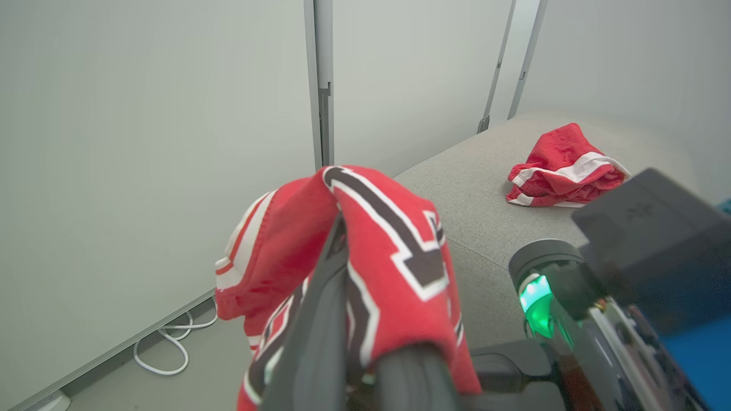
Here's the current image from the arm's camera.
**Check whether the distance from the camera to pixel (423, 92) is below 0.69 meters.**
No

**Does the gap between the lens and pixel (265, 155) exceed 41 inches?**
No

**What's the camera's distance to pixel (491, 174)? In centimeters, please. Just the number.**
57.8

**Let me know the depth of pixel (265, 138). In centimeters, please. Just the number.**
62.7

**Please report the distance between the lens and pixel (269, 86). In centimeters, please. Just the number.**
58.6

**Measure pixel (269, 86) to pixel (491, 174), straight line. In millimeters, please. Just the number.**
502

